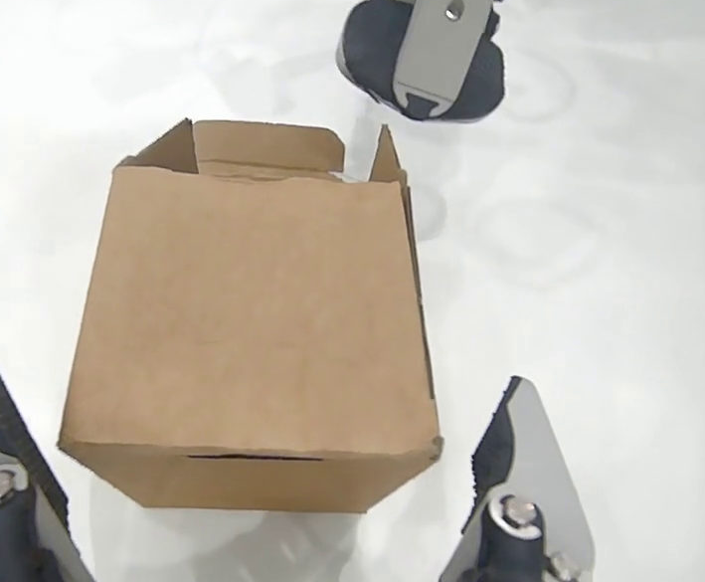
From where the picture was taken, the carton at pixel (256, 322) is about 0.104 metres away.
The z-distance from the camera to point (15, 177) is 0.221 metres.
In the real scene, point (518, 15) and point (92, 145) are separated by 0.303 metres, point to point.
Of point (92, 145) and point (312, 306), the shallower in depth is point (312, 306).
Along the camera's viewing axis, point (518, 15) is 0.374 metres out.
